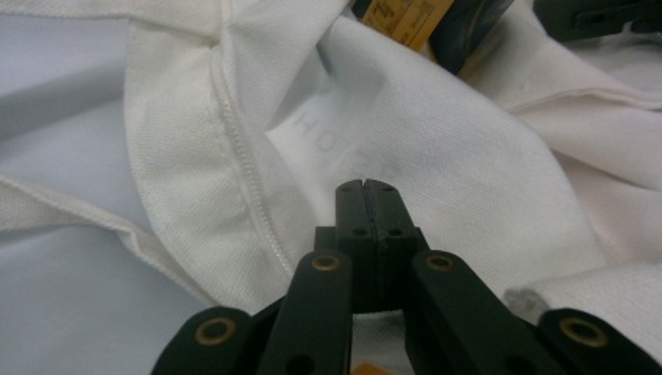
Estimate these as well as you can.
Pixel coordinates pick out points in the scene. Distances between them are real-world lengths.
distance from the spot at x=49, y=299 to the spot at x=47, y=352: 16 millimetres
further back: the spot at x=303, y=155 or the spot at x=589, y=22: the spot at x=589, y=22
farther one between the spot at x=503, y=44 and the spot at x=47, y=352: the spot at x=503, y=44
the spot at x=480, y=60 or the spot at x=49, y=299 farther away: the spot at x=480, y=60
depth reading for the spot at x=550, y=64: 126 millimetres
